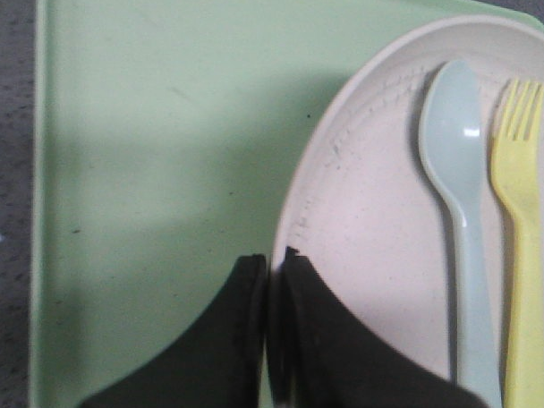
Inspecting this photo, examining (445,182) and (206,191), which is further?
(206,191)

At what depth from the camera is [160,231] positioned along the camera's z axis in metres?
0.19

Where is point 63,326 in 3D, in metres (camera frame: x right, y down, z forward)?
(-0.077, 0.045, 0.167)

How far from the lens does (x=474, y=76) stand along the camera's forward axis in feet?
0.55

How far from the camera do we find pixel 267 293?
0.340 feet

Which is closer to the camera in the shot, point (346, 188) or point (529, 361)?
point (346, 188)

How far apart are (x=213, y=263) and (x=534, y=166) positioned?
0.14 meters

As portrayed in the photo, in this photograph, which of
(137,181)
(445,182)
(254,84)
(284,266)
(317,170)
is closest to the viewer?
(284,266)

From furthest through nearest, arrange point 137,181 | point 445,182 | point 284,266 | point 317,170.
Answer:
1. point 137,181
2. point 445,182
3. point 317,170
4. point 284,266

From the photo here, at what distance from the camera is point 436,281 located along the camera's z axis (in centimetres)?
16.5

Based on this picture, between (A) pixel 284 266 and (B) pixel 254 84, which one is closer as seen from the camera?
(A) pixel 284 266

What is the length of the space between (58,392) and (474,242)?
16.2 cm

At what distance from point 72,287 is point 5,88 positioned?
8.5cm

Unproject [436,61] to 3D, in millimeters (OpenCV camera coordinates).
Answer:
(59, -52, 159)

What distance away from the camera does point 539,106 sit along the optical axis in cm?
17.8

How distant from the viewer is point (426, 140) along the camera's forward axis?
0.16 metres

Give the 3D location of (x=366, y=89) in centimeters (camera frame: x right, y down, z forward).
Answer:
(3.1, -3.8, 14.5)

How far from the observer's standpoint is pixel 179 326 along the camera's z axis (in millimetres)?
186

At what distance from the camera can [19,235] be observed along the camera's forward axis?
0.17 meters

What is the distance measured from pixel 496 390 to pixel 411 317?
4.5 centimetres

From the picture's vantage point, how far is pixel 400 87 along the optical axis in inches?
6.17

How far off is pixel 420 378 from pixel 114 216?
0.495ft

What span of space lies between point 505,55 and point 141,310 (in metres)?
0.17
